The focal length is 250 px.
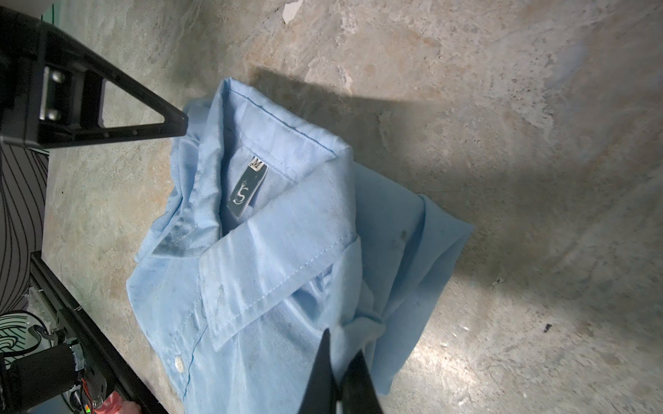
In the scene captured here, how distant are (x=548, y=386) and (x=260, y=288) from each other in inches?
5.76

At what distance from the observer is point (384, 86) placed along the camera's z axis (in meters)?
0.154

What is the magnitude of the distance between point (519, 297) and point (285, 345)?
11.9 centimetres

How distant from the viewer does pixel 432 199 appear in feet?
0.466

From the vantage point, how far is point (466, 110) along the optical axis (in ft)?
0.433

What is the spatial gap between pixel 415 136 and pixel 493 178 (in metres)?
0.047

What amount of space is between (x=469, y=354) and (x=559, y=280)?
0.188 ft

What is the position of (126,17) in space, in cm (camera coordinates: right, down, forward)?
(-26.8, -23.3, 32.3)

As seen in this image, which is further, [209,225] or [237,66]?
[237,66]

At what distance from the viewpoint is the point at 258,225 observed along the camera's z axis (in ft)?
0.423

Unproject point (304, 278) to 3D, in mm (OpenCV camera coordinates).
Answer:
(-12, 30, 111)

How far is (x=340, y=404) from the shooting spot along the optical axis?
0.066 m

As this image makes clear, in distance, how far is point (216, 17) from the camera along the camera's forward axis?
0.766 ft

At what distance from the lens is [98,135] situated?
16.2 centimetres

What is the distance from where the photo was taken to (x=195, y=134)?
209 millimetres

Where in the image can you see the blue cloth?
[371,324]

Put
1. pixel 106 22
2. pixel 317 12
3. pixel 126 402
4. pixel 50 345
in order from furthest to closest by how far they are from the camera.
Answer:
1. pixel 50 345
2. pixel 106 22
3. pixel 126 402
4. pixel 317 12

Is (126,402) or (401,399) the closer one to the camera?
(401,399)
